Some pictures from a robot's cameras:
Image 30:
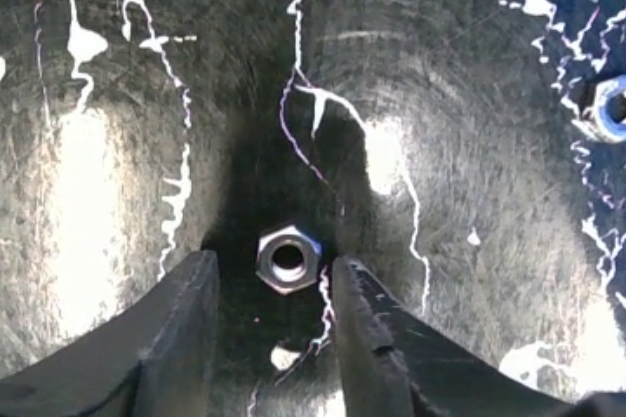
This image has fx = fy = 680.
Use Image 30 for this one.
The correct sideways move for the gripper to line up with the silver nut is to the right.
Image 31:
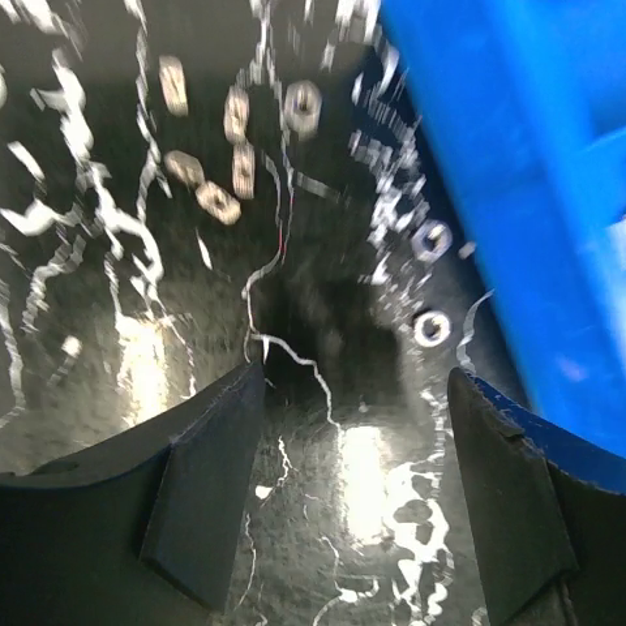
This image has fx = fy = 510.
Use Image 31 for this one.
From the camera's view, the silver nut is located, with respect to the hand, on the right.
